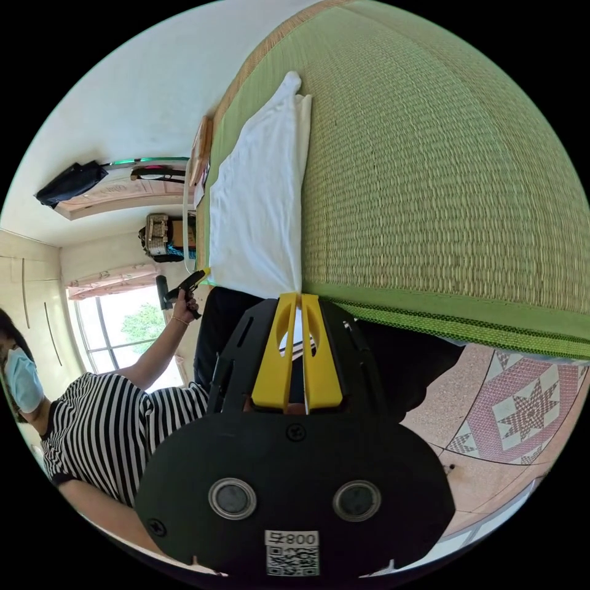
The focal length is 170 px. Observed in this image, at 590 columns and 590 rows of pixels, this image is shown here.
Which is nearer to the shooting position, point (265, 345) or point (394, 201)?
point (265, 345)

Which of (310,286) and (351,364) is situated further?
(310,286)

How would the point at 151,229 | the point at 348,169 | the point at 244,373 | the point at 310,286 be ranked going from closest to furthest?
the point at 244,373 → the point at 348,169 → the point at 310,286 → the point at 151,229

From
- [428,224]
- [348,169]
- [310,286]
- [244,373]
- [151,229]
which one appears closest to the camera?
[244,373]

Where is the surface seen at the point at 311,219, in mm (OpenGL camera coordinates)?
(17, 99, -198)

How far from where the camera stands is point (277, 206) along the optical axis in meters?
0.229

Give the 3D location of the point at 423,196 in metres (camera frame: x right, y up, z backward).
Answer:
(0.096, 0.078, -0.095)

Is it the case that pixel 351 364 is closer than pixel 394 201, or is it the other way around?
pixel 351 364

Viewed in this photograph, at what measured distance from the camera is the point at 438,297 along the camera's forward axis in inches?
3.88

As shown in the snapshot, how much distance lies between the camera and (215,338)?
21.23 inches

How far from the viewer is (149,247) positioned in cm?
176.3

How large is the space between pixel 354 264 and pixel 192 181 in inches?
48.89

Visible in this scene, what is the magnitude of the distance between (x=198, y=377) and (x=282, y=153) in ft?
2.147

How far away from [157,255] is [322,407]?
124.65 inches

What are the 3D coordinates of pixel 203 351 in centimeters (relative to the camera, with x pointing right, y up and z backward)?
(-32.4, -17.6, -52.8)

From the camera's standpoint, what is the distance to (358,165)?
13.3 cm

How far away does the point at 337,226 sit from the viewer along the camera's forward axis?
0.167 metres

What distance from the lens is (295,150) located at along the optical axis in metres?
0.178

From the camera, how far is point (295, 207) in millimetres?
195

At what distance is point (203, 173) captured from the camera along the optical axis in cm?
73.9

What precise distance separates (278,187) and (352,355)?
0.813 feet

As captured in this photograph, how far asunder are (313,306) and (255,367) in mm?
54

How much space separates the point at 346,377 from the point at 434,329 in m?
0.090
